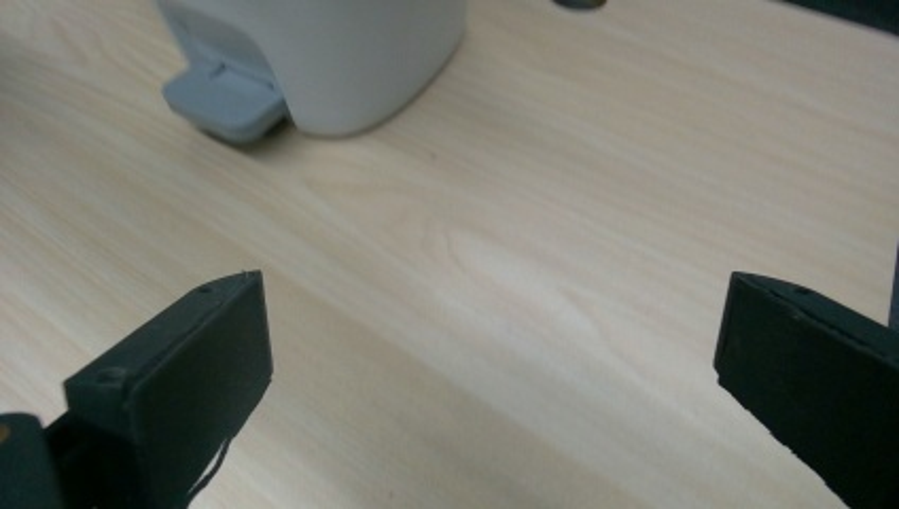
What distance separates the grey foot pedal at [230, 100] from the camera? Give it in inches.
10.4 inches.
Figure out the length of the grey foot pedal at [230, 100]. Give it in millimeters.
67 millimeters.
